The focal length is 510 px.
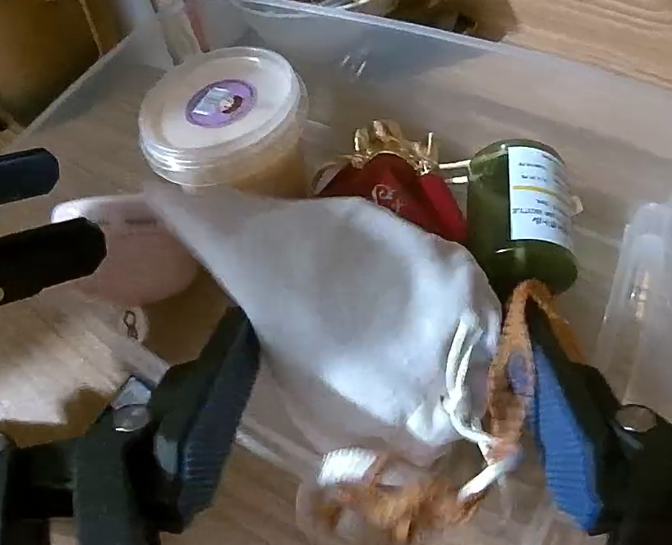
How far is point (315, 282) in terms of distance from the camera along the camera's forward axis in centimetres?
12.6

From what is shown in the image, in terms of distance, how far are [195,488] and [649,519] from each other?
2.75 inches

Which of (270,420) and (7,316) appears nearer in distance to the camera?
(270,420)

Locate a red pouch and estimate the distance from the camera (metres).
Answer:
(397, 190), 0.190 metres

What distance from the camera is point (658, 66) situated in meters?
0.238

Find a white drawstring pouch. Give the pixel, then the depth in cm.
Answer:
(355, 287), 12.7 cm

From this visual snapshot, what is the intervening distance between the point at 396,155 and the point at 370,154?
0.011 m

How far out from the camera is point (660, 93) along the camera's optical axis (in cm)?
14.3

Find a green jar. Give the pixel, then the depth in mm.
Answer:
(523,217), 158 mm

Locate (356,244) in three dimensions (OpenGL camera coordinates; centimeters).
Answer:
(0.6, 0.7, -13.4)

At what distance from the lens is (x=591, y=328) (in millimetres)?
179

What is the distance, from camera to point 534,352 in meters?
0.106

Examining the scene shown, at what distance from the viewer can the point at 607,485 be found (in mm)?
67

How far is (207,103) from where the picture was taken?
181mm

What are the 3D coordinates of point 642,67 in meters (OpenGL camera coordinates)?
(0.182, 0.117, -0.244)

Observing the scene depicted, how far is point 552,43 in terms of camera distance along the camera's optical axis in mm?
266

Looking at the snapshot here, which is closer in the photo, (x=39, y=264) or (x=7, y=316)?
(x=39, y=264)

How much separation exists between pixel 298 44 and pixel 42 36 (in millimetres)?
165

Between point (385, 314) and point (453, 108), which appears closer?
point (385, 314)

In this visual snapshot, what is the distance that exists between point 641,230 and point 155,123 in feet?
0.657
